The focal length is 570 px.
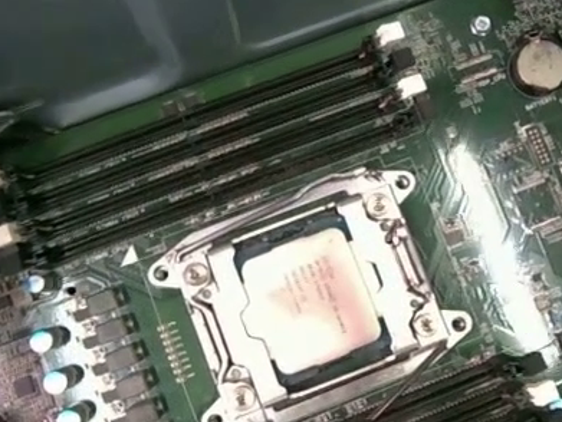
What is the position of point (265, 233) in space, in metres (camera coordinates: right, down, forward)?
(-0.005, 0.008, 0.206)

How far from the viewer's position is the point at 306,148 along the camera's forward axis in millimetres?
211

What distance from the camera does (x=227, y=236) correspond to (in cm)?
20.7

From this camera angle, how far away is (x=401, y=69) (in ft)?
0.657

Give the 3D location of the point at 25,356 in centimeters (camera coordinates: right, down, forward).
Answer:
(-9.0, 5.2, 20.5)

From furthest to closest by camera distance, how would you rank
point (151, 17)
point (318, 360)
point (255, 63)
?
1. point (255, 63)
2. point (318, 360)
3. point (151, 17)

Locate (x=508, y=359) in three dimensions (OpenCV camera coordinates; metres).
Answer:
(0.080, 0.052, 0.195)

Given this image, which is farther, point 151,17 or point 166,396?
point 166,396

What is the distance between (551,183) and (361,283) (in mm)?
83

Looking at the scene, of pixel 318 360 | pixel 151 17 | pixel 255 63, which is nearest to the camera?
pixel 151 17

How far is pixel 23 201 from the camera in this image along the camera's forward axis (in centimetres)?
20.0

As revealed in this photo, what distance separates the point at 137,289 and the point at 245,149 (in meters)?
0.063

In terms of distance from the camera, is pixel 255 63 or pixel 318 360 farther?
pixel 255 63

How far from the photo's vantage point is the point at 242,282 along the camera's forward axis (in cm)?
20.1

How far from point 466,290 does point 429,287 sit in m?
0.016

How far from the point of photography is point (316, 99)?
0.211m

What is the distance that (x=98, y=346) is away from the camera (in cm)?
20.5

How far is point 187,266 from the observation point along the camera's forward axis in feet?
0.661

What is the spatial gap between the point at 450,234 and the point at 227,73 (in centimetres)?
10.3

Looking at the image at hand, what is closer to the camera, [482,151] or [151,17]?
[151,17]

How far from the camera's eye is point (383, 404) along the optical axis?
199mm

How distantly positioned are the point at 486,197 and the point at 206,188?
10.4cm

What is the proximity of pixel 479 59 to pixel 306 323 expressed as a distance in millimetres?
120
